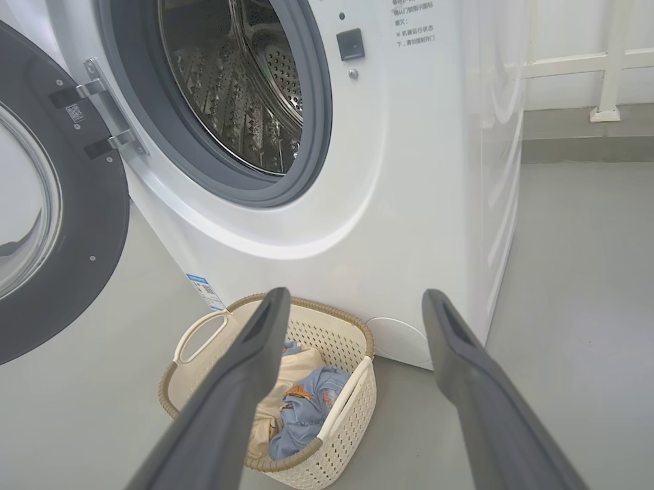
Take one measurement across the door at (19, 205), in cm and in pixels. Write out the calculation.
Actual span ≈ 44.9 cm
Opposite edges: (19, 33), (19, 356)
Apparent span = 356 − 33 = 323 px
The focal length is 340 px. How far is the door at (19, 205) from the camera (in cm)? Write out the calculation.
Distance = focal length × actual span ÷ apparent span = 340 × 44.9 ÷ 323 = 47.3 cm
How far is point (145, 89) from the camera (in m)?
0.473
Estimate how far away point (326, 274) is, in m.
0.488
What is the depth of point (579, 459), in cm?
41.0
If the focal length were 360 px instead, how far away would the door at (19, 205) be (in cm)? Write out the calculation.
Distance = focal length × actual span ÷ apparent span = 360 × 44.9 ÷ 323 = 50.0 cm
